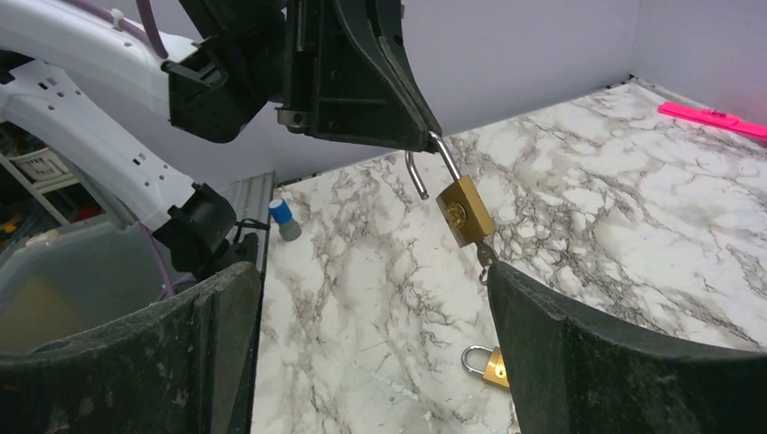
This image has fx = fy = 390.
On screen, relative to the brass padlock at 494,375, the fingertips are higher.
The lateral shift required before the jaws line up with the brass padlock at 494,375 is 10.6 centimetres right.
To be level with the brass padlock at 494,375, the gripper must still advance 4.1 centimetres.
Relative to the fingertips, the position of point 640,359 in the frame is lower.
